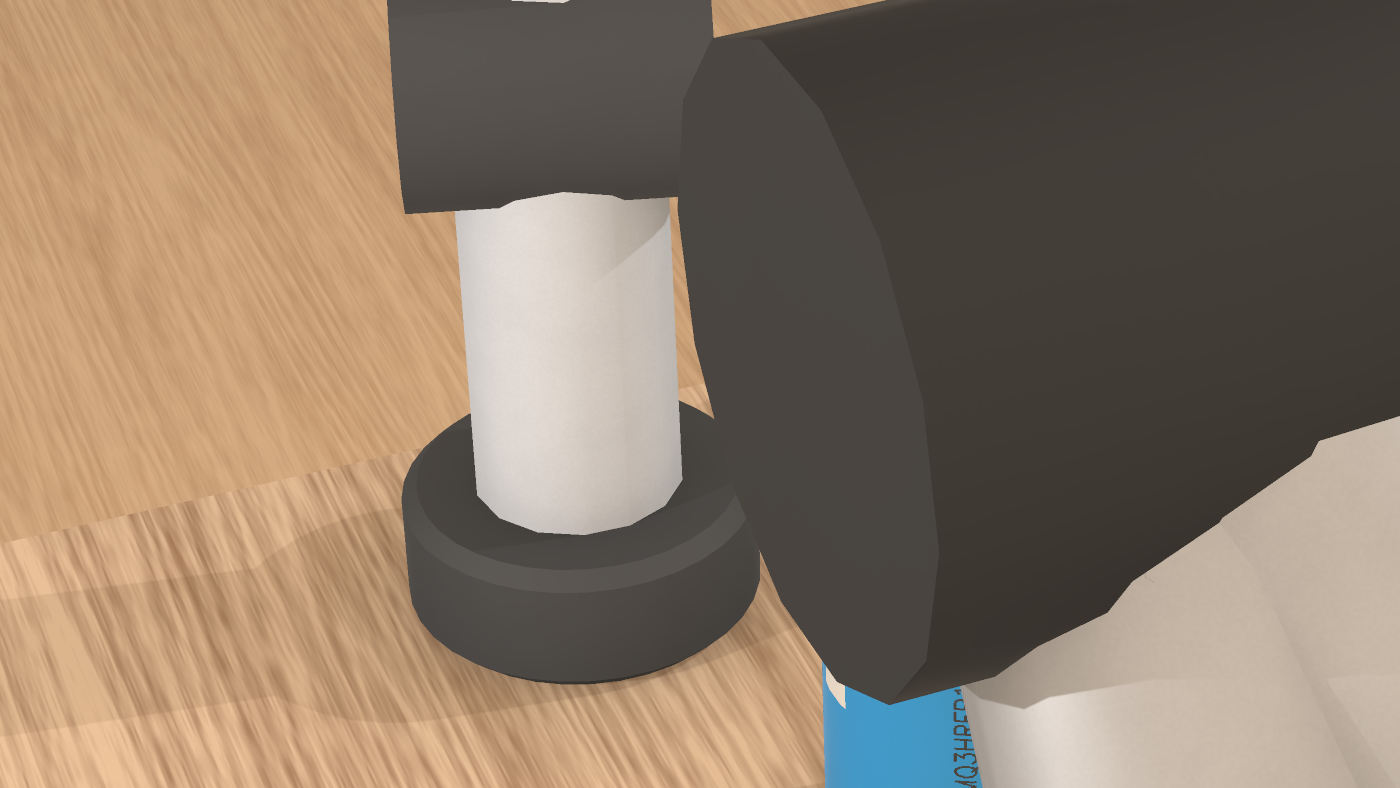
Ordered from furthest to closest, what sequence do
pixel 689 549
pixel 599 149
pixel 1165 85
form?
pixel 689 549
pixel 599 149
pixel 1165 85

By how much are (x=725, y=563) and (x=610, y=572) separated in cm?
3.3

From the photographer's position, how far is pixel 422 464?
1.08m

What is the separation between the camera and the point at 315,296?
2485mm

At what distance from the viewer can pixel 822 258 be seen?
629 mm

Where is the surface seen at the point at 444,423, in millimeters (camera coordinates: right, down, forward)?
(-141, 16, 2371)

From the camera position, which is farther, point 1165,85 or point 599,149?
point 599,149

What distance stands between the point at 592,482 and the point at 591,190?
0.272 feet

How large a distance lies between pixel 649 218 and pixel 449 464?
10.2 cm

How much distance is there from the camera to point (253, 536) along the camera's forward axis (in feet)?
3.67

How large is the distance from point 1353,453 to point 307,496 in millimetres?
545

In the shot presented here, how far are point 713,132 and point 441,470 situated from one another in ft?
1.39

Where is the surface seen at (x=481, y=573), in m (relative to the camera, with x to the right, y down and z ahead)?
(-0.053, 0.044, 1.048)

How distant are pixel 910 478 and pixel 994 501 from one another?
13 millimetres

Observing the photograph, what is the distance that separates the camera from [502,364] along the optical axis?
103.4 centimetres

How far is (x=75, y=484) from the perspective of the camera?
2.33 metres

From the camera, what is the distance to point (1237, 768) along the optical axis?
632 mm

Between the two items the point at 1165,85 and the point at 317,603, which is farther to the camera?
the point at 317,603

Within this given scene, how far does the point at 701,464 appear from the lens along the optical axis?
3.537 ft

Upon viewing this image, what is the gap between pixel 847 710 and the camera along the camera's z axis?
959mm

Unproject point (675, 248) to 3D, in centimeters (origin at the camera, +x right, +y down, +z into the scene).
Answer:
(-1.4, -8.5, 251.4)

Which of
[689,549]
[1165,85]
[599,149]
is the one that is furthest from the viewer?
[689,549]
